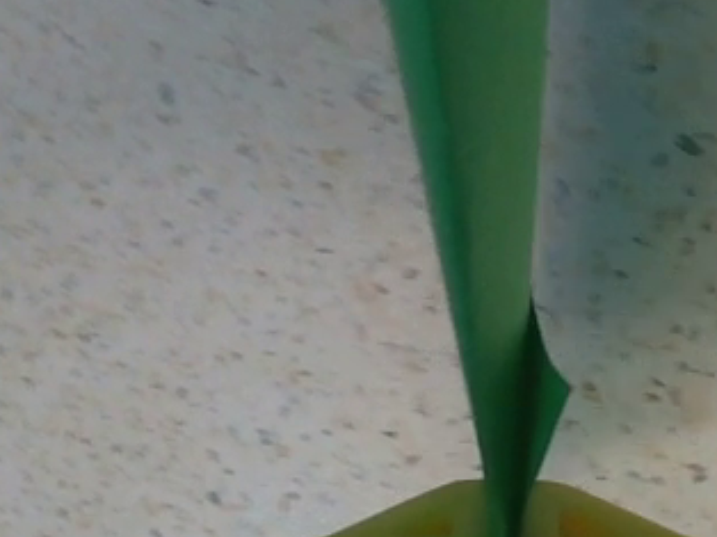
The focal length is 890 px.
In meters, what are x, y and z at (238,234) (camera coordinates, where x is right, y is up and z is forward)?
(-0.029, 0.009, 0.225)

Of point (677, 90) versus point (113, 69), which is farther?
point (113, 69)

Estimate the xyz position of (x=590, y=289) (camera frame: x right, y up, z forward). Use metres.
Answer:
(0.045, -0.004, 0.169)

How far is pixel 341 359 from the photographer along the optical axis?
0.211 metres

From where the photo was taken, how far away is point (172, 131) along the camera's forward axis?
23.4 centimetres

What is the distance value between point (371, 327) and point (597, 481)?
0.198ft

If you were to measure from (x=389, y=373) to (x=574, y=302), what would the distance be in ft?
0.163

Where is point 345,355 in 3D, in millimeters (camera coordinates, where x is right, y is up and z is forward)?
(-2, -20, 210)

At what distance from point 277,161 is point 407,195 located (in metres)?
0.038

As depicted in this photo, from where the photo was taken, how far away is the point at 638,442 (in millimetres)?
167

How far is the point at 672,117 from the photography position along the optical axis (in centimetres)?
15.3

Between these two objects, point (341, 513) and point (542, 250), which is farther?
point (341, 513)

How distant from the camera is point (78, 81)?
0.254 metres

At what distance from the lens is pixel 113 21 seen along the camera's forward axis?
242 mm

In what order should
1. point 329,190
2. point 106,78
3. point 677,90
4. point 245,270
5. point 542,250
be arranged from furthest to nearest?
1. point 106,78
2. point 245,270
3. point 329,190
4. point 542,250
5. point 677,90

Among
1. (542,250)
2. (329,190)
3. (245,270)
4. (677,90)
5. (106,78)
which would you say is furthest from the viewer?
(106,78)

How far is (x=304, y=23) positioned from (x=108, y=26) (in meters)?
0.068

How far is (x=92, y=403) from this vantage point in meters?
0.271

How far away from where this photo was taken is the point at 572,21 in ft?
0.531

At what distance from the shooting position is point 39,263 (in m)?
0.277

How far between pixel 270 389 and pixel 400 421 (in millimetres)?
39

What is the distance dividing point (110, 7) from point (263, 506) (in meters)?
0.135

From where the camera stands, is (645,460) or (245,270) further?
(245,270)
